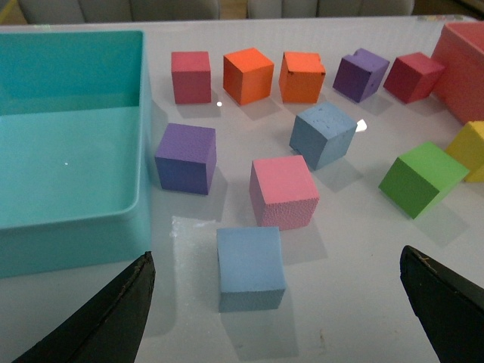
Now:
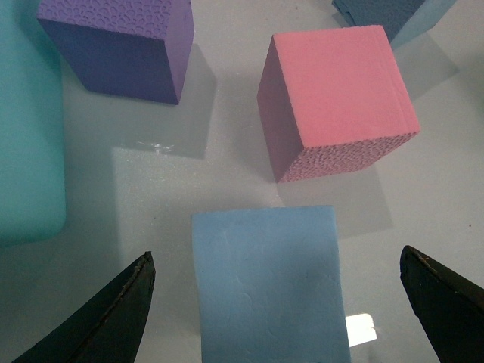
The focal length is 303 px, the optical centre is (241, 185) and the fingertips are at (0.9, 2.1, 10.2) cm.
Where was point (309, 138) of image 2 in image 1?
[268, 200]
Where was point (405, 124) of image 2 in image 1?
[312, 194]
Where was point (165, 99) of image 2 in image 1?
[201, 192]
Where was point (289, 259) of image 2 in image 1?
[258, 246]
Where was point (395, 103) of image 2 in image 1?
[307, 186]
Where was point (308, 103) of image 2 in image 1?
[267, 186]
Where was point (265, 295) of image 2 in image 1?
[248, 260]
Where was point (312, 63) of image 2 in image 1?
[270, 171]
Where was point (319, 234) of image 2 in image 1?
[272, 237]
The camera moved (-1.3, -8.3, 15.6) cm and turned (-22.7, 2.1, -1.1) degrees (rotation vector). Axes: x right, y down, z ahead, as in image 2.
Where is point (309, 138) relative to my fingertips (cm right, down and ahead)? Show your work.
In image 1: (268, 200)
Lens distortion: small
With the camera's turn undone = (268, 200) rotated by (22.7, -2.1, 1.1) degrees = (259, 76)
Disparity in y = 76 - 138 = -62 px
Pixels from centre = 76 - 185 = -109 px
Depth = (focal length * move down - pixels from centre * move ahead) / disparity = (303 * (-8.3) - (-109) * 15.6) / (-62) = (-2514.9 - (-1700.4)) / (-62) = -814.5 / (-62) = 13.1 cm
Right of the camera = (x - centre x) * depth / focal length = (309 - 241) * 13.1 / 303 = 2.9 cm
Down from the camera = (y - centre y) * depth / focal length = (138 - 185) * 13.1 / 303 = -2.0 cm
Offset = (right, down, depth) - fingertips = (2.9, -2.0, 13.1) - (0.9, 2.1, 10.2) = (2.0, -4.1, 2.9) cm
If I closed now, would that point be between the fingertips? no
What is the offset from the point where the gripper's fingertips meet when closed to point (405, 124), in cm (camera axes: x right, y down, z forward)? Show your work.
In image 1: (312, 194)
Lens distortion: small
With the camera's turn undone = (312, 194) rotated by (22.7, -2.1, 1.1) degrees = (306, 71)
Disparity in x = 306 - 405 = -99 px
Pixels from centre = 306 - 241 = 65 px
Depth = (focal length * move right - pixels from centre * move ahead) / disparity = (303 * (-1.3) - 65 * 15.6) / (-99) = (-393.9 - 1014) / (-99) = -1407.9 / (-99) = 14.2 cm
Right of the camera = (x - centre x) * depth / focal length = (405 - 241) * 14.2 / 303 = 7.7 cm
Down from the camera = (y - centre y) * depth / focal length = (124 - 185) * 14.2 / 303 = -2.9 cm
Offset = (right, down, depth) - fingertips = (7.7, -2.9, 14.2) - (0.9, 2.1, 10.2) = (6.8, -5.0, 4.0) cm
If I closed now, would that point be between the fingertips? no
